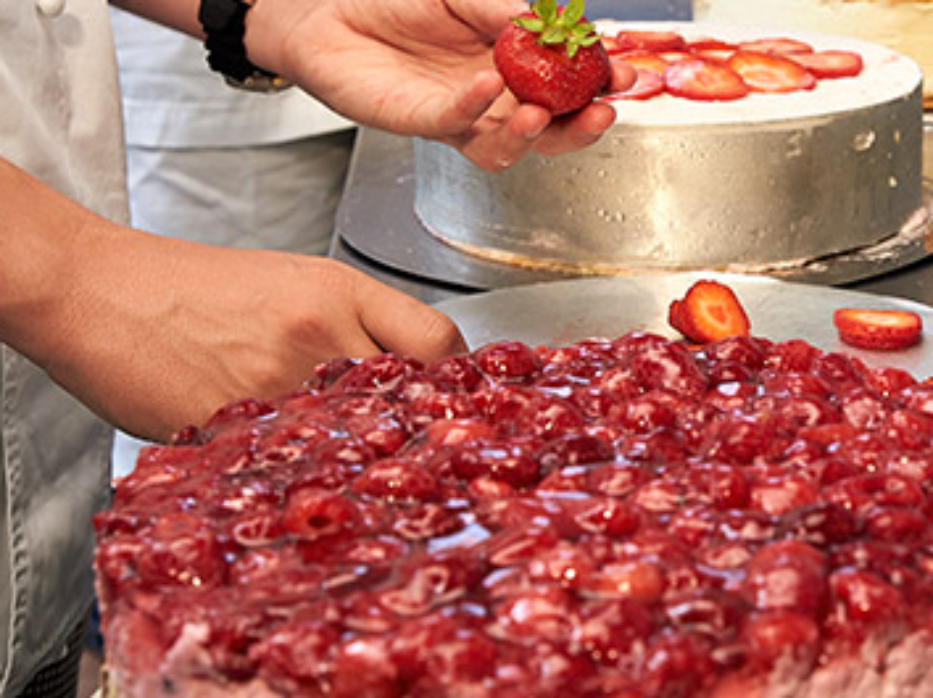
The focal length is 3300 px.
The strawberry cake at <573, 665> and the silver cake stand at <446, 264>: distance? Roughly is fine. 2 ft
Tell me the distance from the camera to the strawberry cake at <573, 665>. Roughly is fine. 3 ft
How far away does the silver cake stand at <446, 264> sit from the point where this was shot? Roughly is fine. 5 ft
